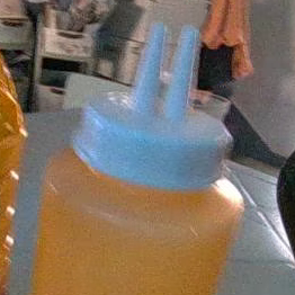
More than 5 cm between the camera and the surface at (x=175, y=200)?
Yes
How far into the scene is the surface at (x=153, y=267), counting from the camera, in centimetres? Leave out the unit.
11.1
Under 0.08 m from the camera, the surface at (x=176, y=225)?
No
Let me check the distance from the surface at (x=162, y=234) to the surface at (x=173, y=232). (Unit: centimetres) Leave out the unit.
0.3
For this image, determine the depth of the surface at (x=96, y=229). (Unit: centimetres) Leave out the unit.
10.9
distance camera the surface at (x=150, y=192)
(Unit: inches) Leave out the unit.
4.3
